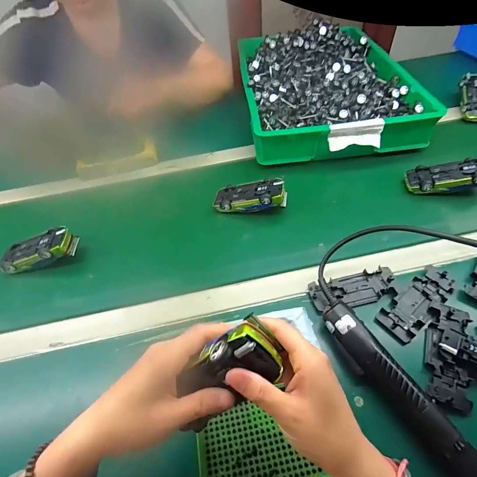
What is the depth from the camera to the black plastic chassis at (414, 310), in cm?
40.4
